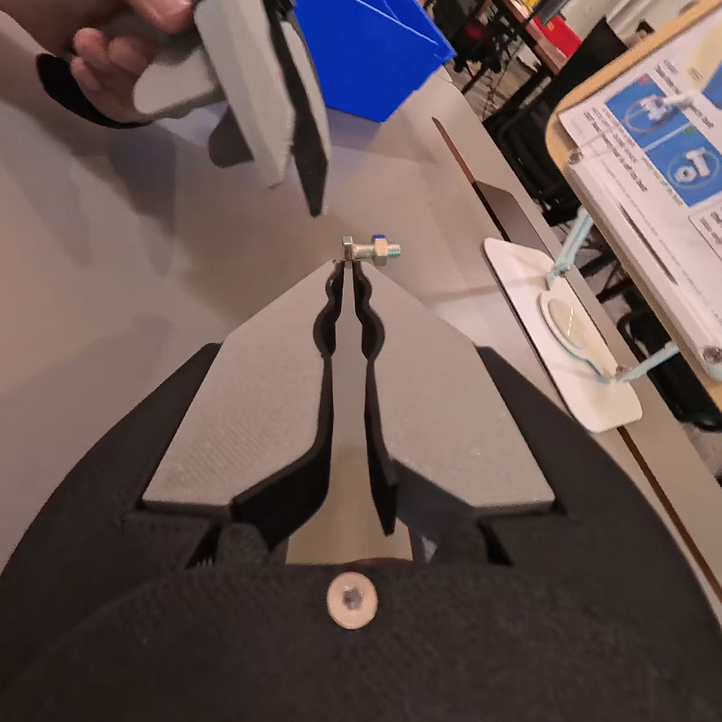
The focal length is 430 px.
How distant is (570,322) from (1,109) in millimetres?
513

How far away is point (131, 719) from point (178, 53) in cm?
18.7

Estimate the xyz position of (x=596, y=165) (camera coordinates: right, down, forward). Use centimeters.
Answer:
(20.5, -17.3, 35.9)

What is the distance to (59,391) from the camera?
17.0 cm

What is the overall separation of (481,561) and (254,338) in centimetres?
6.2

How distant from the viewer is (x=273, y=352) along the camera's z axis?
0.09 metres

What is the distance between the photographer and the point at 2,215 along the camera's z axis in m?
0.18

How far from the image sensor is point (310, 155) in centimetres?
16.7

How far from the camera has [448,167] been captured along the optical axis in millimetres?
519

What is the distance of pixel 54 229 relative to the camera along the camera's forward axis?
0.636 feet

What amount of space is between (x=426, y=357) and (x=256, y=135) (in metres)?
0.10

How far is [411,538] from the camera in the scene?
242 mm

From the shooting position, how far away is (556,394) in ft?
1.36

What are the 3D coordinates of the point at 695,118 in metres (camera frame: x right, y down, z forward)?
(0.266, -0.196, 0.325)

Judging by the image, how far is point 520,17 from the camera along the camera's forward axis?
2.16 metres

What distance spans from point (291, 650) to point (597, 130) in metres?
0.45

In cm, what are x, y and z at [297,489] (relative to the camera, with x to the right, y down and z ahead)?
(-1.0, 2.0, 7.2)
